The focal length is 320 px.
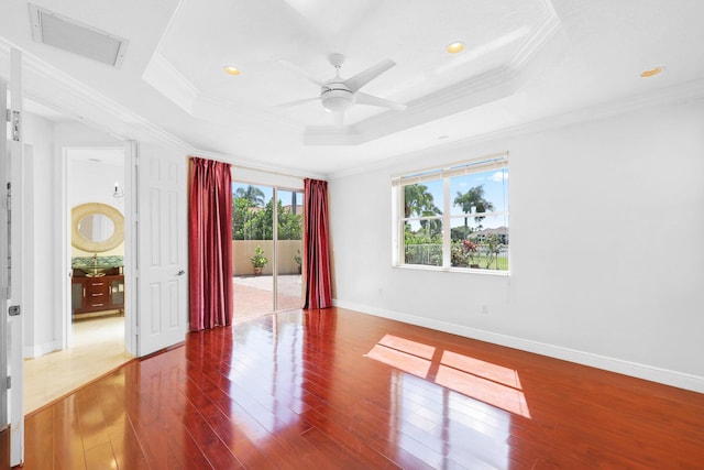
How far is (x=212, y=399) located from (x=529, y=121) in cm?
421

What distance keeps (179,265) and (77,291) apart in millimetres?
2351

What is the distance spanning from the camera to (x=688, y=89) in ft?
9.17

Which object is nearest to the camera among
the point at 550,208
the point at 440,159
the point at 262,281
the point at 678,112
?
the point at 678,112

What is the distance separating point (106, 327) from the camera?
189 inches

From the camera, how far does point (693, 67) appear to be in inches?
98.7

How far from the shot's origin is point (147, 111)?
10.8ft

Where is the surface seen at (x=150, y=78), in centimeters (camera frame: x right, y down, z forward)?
(-170, -131, 272)

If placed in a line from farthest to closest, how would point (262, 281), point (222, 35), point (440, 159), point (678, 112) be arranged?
point (262, 281) > point (440, 159) > point (678, 112) > point (222, 35)

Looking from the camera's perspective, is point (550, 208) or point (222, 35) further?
point (550, 208)

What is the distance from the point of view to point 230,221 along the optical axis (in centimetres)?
498

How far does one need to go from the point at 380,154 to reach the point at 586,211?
275 cm

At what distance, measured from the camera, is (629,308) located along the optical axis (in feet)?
10.3

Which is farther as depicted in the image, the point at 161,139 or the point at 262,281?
the point at 262,281

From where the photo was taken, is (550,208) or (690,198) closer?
(690,198)

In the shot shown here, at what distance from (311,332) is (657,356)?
147 inches

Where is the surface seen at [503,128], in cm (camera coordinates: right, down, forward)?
(179, -126, 384)

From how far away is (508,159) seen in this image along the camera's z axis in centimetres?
397

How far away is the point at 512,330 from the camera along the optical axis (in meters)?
3.91

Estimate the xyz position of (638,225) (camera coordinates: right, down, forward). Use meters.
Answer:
(2.73, -0.09, 3.08)

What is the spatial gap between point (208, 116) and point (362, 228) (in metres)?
3.14

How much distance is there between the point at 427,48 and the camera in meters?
2.63

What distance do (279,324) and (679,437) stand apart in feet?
14.2
